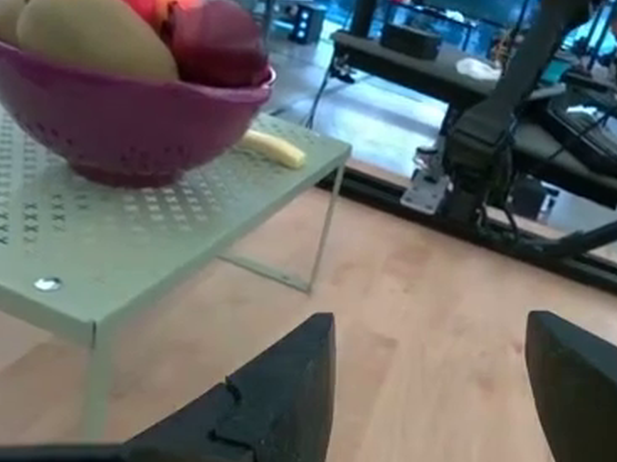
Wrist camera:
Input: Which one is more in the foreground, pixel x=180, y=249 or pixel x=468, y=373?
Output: pixel x=180, y=249
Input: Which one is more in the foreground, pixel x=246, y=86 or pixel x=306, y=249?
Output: pixel x=246, y=86
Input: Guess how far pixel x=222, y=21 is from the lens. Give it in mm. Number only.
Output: 270
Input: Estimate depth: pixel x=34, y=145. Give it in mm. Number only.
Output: 338
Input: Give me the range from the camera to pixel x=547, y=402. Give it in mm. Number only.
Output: 90
